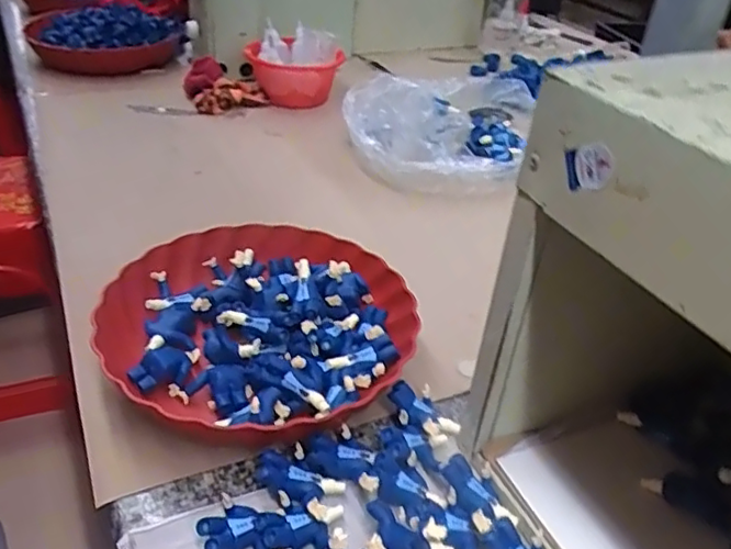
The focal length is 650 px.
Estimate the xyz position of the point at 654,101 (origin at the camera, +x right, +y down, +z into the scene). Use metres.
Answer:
(0.128, -0.077, 0.287)

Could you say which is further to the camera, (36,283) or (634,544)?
(36,283)

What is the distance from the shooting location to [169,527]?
1.318 ft

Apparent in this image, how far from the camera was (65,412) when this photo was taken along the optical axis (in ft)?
4.18

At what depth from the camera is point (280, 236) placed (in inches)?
23.97

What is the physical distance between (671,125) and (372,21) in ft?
3.42

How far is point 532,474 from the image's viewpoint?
0.44 metres

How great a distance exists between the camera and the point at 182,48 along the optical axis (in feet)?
3.67

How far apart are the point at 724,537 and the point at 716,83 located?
280mm

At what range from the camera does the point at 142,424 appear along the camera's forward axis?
462 millimetres

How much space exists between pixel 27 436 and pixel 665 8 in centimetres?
132.6

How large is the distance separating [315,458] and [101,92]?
2.467ft

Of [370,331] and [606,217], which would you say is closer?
[606,217]

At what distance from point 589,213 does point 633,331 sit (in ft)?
0.55

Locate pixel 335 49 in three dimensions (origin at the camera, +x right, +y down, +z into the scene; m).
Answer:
(-0.046, -0.340, 0.983)

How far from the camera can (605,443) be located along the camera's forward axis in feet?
1.53

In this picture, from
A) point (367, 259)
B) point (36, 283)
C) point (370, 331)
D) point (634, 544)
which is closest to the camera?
point (634, 544)

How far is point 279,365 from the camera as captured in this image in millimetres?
472

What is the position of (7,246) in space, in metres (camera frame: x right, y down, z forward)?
(-0.622, -0.049, 1.125)

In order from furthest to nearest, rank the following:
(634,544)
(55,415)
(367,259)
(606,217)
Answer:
(55,415) → (367,259) → (634,544) → (606,217)

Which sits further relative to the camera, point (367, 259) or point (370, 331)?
point (367, 259)

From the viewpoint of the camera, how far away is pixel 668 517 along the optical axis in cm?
42.3

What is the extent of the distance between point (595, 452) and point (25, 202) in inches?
42.93
